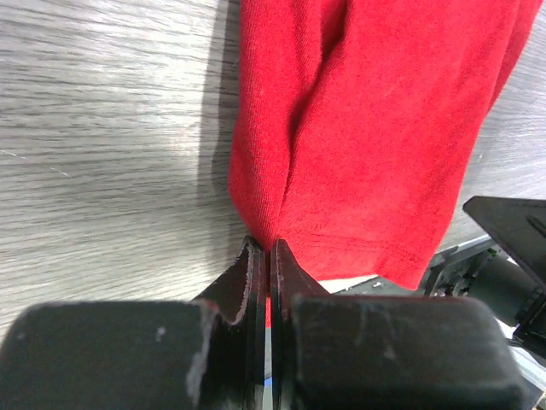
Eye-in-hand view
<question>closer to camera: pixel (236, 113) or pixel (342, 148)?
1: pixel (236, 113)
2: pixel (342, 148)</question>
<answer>1</answer>
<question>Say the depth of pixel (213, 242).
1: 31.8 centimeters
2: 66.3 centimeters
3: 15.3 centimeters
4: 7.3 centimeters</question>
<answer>3</answer>
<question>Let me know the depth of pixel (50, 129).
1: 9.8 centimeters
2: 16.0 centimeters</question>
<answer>1</answer>
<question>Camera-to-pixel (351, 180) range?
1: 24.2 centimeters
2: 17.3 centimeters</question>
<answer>2</answer>
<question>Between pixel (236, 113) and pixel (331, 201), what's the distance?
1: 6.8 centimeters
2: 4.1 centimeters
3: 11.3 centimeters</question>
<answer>1</answer>
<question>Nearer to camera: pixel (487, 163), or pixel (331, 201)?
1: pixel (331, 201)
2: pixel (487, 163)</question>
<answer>1</answer>
